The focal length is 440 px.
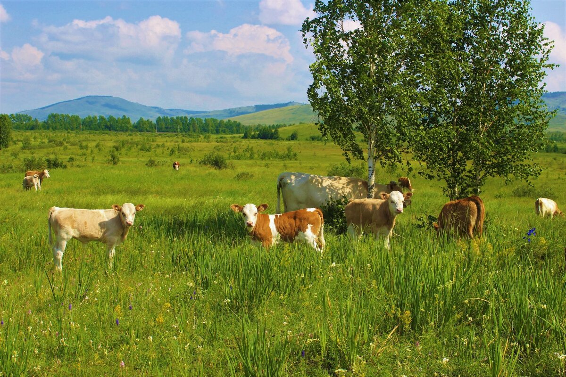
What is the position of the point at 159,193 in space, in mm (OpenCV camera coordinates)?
(-6335, 278, 22266)

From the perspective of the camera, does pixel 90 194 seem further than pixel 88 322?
Yes

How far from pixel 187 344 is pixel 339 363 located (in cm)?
151

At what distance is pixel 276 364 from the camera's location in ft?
12.7

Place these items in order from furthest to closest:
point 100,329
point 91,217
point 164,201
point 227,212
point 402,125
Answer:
point 164,201
point 227,212
point 402,125
point 91,217
point 100,329

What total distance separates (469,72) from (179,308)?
32.3 feet

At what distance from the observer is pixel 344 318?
15.1 feet

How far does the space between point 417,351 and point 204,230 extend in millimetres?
7739

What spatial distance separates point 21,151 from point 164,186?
40.4 m

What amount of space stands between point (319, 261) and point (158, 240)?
4024mm

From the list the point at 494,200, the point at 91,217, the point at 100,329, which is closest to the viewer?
the point at 100,329

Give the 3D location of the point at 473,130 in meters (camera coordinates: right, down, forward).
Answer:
(5.11, -1.56, 11.68)

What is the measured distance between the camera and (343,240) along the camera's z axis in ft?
29.3

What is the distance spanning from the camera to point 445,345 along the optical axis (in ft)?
15.2

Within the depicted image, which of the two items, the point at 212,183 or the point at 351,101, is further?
the point at 212,183

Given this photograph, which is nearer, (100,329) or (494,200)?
(100,329)

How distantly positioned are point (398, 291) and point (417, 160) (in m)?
7.60

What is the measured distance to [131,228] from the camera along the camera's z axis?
36.0ft

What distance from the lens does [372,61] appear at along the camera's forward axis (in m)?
11.3

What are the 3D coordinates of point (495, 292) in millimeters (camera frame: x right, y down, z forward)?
(2527, 1237, 5176)

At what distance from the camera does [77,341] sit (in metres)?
4.77

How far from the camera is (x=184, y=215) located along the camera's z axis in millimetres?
13234

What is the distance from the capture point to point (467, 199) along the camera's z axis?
31.6 ft
